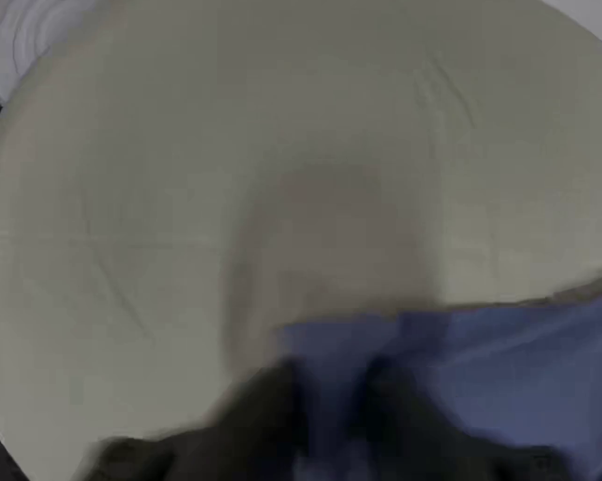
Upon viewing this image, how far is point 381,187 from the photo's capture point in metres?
0.138

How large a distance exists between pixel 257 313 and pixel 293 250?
0.036m

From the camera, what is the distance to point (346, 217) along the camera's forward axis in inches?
5.30

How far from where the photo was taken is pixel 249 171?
151 mm

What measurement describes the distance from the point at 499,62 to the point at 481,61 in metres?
0.030

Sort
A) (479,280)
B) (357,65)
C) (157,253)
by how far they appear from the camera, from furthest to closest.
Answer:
(357,65) > (157,253) > (479,280)

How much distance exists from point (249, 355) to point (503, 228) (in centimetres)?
15.7

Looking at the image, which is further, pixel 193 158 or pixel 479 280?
pixel 193 158

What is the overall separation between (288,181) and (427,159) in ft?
0.275

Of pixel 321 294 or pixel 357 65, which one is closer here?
pixel 321 294

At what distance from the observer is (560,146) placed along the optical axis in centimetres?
13.6

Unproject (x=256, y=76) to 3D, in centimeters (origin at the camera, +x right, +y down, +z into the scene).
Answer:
(-3.9, -12.8, 18.1)

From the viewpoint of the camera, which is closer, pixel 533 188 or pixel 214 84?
pixel 533 188

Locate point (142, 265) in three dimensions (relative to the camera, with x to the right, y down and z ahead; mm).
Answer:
(-95, 14, 141)

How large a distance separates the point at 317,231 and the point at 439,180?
0.077m

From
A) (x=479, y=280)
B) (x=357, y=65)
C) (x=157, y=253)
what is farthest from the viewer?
(x=357, y=65)

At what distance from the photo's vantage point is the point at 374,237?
0.130 m

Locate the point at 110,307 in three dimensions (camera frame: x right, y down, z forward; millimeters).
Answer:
(-121, 40, 137)

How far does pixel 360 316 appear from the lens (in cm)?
11.9

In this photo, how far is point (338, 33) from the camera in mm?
195

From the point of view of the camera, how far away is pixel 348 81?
0.168 meters

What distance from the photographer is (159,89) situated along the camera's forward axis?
19.5 centimetres

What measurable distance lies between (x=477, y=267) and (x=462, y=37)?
256 mm
